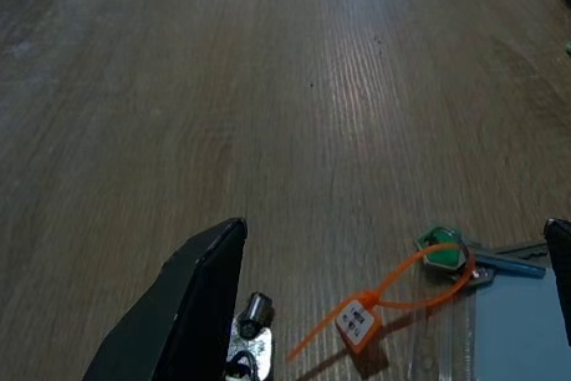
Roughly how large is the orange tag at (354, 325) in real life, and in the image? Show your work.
True size ≈ 1.5 cm
Endpoints: (340, 313), (371, 338)
Apparent size = √((371 - 340)² + (338 - 313)²) = 40 px
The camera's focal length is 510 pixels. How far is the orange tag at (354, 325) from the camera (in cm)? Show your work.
Distance = focal length × true size / apparent size = 510 × 1.5 / 40 = 19.1 cm
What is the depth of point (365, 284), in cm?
21.3
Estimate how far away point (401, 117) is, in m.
0.29
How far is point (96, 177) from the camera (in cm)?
27.6
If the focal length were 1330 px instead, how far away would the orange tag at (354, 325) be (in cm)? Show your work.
Distance = focal length × true size / apparent size = 1330 × 1.5 / 40 = 49.9 cm
